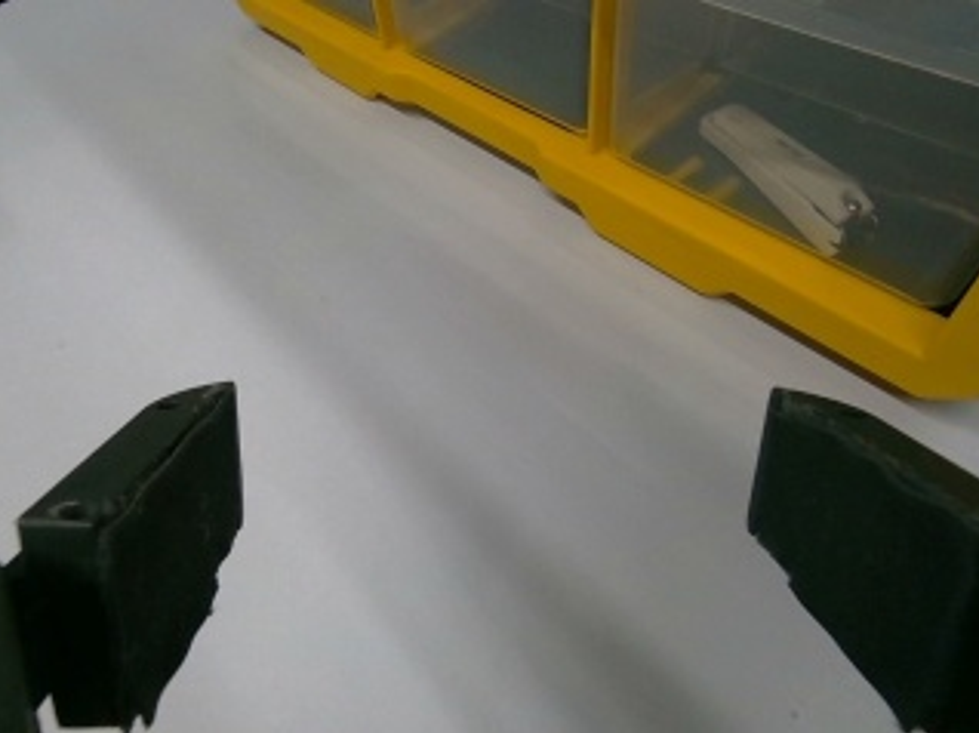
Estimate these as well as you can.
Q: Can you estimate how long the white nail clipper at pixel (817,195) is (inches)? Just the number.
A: 1.9
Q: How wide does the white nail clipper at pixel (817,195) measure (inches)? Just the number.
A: 0.7
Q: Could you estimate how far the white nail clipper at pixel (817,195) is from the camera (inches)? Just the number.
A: 7.1
